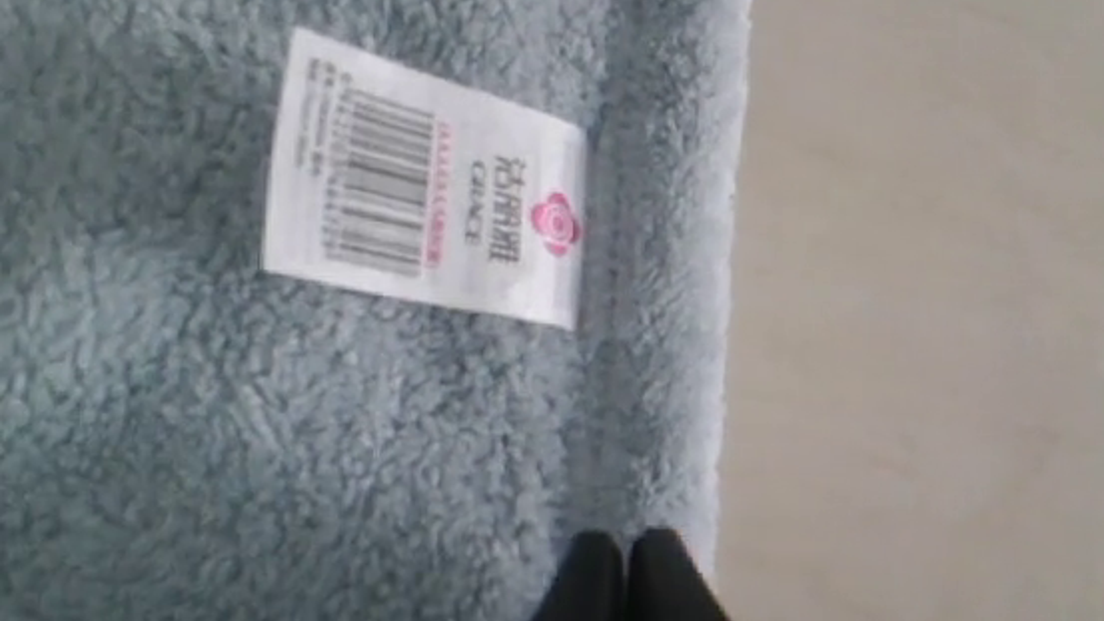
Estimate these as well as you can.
### Looking at the picture, what's the actual width of the white label? No need to be exact. Don't use digits.
Thirty millimetres.

### How much does the white label measure along its longest side? No need to be exact. Don't use digits.
Forty-three millimetres.

